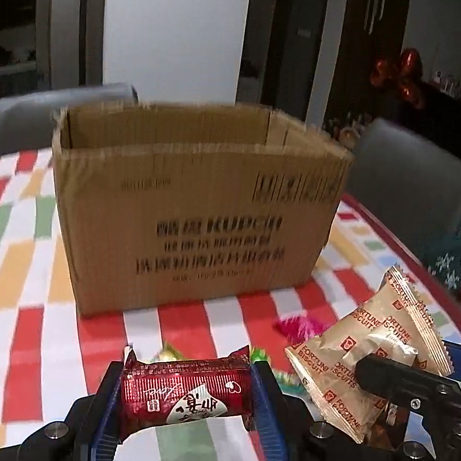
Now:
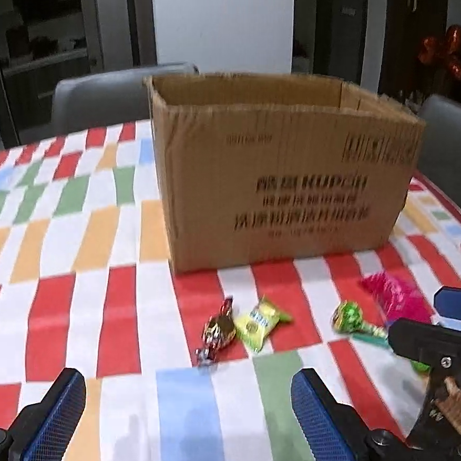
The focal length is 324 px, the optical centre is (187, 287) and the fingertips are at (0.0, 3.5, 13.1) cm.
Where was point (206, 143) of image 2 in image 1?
[99, 190]
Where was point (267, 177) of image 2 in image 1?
[168, 222]
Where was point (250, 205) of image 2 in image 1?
[151, 250]
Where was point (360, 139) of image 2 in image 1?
[273, 178]
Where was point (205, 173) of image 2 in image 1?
[100, 220]
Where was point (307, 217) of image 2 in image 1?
[214, 260]
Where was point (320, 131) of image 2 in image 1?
[226, 172]
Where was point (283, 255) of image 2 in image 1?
[191, 297]
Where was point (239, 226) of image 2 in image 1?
[141, 271]
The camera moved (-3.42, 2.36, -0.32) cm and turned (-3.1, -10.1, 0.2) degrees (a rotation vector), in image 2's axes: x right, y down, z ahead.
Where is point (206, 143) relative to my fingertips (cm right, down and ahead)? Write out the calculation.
Same point in image 1: (99, 190)
Lens distortion: too large to triangulate
Depth by eye: about 20.2 cm
Right of the camera: about 1.3 cm
Down from the camera: about -9.7 cm
From the fingertips = (right, down, depth) - fingertips = (1.3, -9.7, 20.2) - (0.0, 3.5, 13.1) = (1.3, -13.2, 7.1) cm
Between the fingers? no
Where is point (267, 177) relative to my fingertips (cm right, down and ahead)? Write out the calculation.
Same point in image 1: (168, 222)
Lens distortion: too large to triangulate
Depth by eye: about 22.7 cm
Right of the camera: about 6.0 cm
Down from the camera: about -8.2 cm
From the fingertips = (right, down, depth) - fingertips = (6.0, -8.2, 22.7) - (0.0, 3.5, 13.1) = (6.0, -11.7, 9.6) cm
Between the fingers? no
